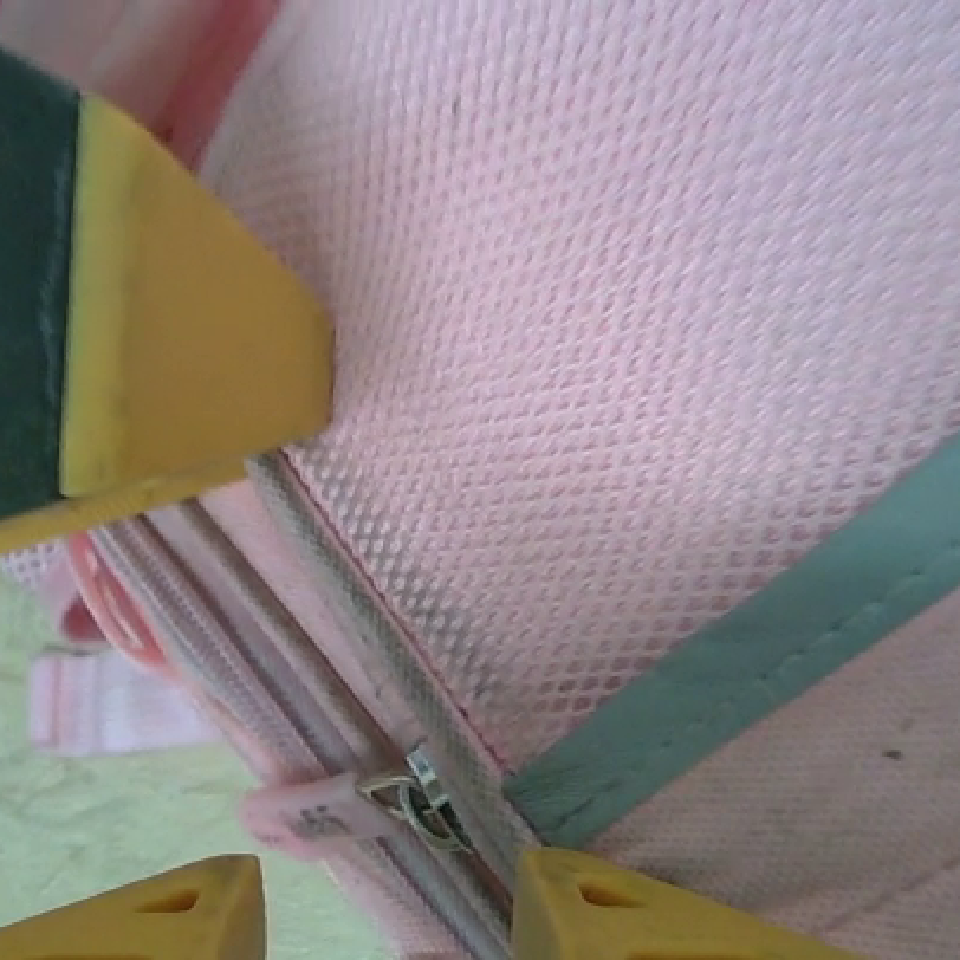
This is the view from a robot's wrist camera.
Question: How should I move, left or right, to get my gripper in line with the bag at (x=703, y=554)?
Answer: Easy: right.

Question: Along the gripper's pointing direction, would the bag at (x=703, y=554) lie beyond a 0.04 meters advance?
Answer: no

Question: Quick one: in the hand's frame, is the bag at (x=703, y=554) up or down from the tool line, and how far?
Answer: Go 0.032 meters up.

